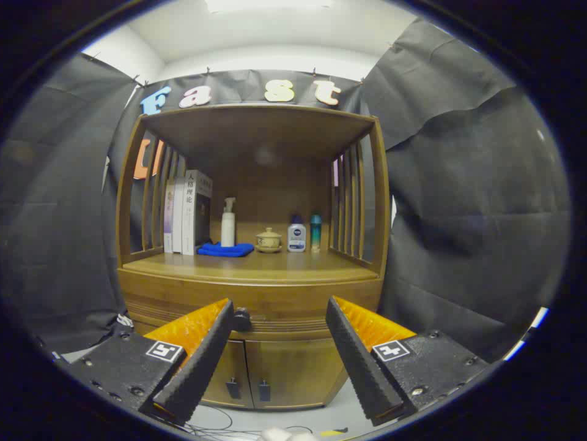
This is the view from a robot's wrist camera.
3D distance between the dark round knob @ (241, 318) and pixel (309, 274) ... 16cm.
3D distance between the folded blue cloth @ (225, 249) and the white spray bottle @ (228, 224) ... 12cm.
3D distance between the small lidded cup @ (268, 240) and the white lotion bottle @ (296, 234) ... 10cm.
